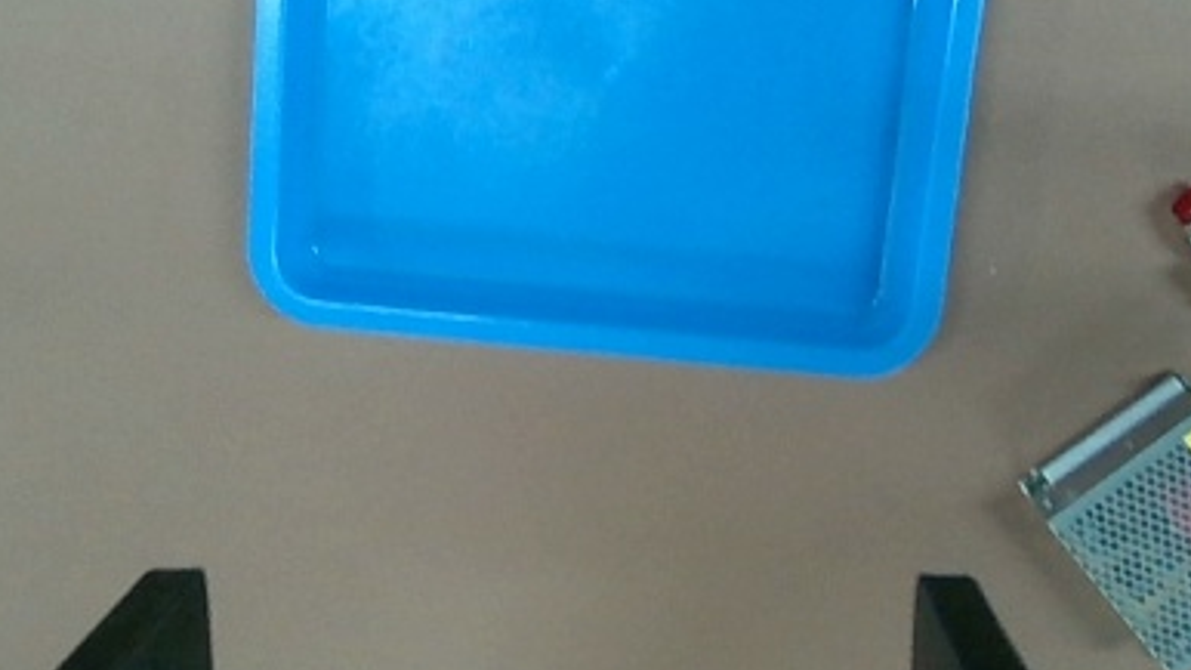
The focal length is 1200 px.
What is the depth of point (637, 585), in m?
0.628
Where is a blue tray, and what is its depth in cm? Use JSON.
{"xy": [615, 54], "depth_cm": 58.2}
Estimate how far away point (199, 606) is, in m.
0.148
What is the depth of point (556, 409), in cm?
61.2
